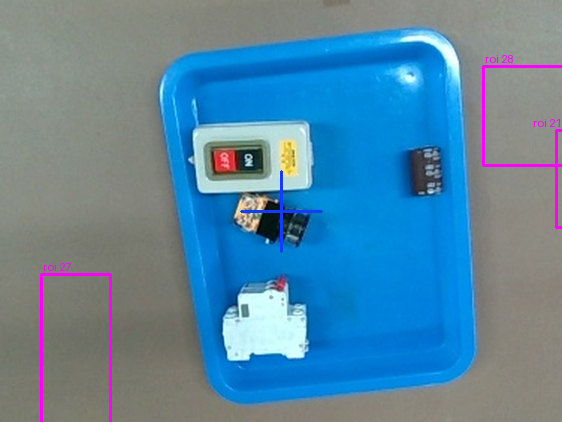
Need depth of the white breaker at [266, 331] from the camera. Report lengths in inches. Around 21.4 inches.
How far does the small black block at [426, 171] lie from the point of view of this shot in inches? Around 20.4 inches.
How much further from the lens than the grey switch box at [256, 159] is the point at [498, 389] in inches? Around 3.0 inches.
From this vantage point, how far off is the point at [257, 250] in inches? Around 22.4 inches.
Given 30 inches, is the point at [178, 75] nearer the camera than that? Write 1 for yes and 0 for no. 1
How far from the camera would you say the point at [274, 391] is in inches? Around 22.0 inches.
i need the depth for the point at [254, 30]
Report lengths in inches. Around 21.1 inches.
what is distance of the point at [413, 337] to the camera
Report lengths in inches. Around 22.6 inches.
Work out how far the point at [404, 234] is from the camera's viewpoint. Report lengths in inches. Around 21.9 inches.
